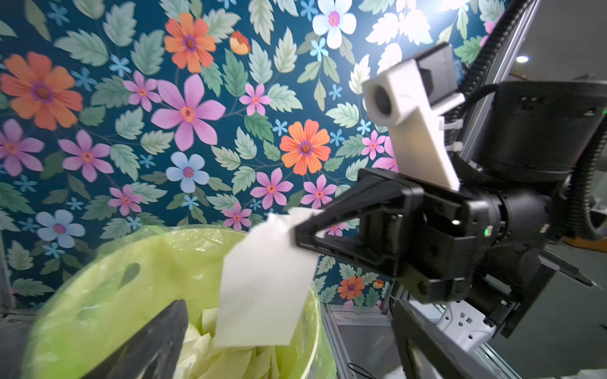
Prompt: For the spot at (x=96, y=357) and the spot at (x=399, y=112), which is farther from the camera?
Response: spot at (x=96, y=357)

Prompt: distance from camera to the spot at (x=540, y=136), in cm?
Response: 13.0

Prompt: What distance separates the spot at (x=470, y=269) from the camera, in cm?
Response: 12.9

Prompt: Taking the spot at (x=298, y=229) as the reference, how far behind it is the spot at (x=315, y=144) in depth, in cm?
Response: 34.8

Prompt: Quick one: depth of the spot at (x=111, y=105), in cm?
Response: 39.7

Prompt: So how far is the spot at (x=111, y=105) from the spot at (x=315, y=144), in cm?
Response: 40.6

